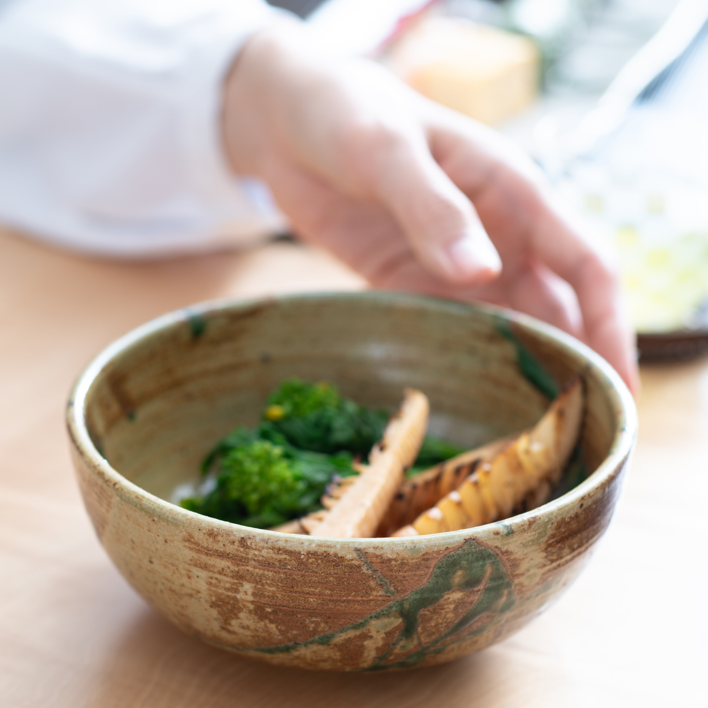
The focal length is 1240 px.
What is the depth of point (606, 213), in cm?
50.6
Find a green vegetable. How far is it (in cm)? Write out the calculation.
Position in the image: (295, 454)
Endpoints: (183, 499), (442, 439)
Size in pixels = sqrt((442 - 183)^2 + (499 - 439)^2) = 266 px
True size ≈ 8.0 cm
Depth = focal length * true size / size in pixels = 1240 * 8.0 / 266 = 37.3 cm
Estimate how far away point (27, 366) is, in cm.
46.2
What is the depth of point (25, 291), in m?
0.521
